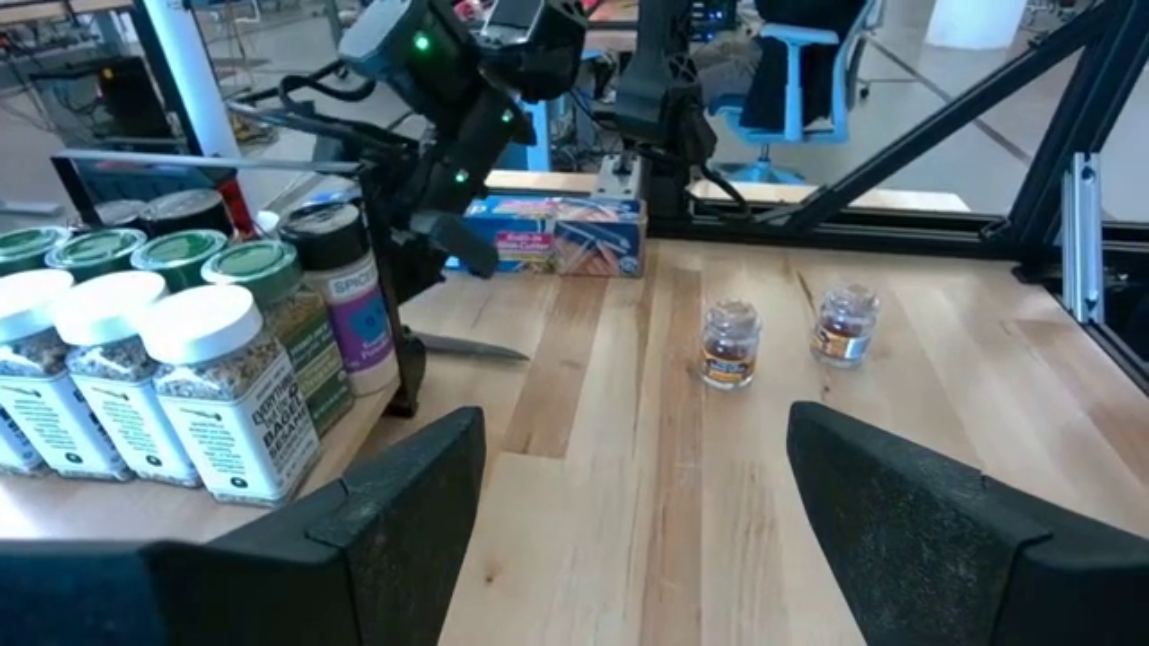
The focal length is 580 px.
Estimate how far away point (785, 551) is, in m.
0.318
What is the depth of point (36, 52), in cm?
283.1
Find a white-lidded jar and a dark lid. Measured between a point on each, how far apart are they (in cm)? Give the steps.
White-lidded jar: at (97, 311), depth: about 24.9 cm
Dark lid: at (320, 226), depth: about 30.4 cm
Gap in the image plane: about 8.6 cm
Depth gap = 30.4 - 24.9 = 5.5 cm
Straight-line distance = sqrt(gap in the image plane^2 + depth gap^2) = sqrt(8.6^2 + 5.5^2) = 10.2 cm
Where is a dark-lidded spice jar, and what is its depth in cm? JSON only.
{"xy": [173, 253], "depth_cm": 29.3}
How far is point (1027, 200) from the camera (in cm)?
55.1
